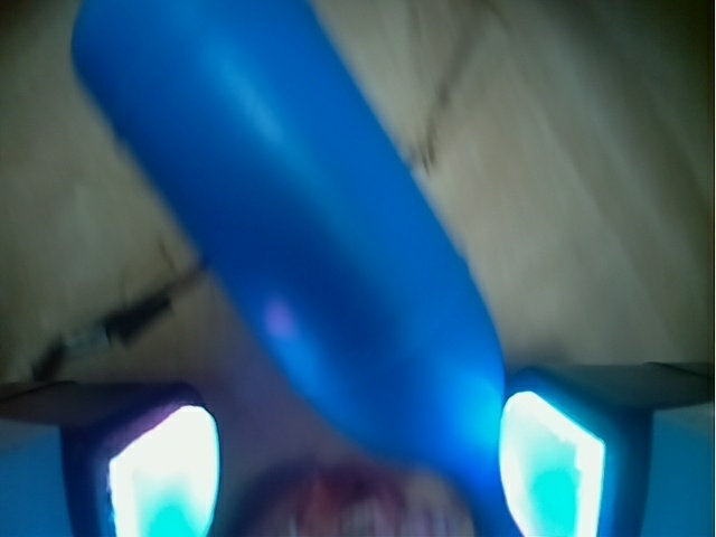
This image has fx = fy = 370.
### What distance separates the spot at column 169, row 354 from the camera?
0.10 meters.

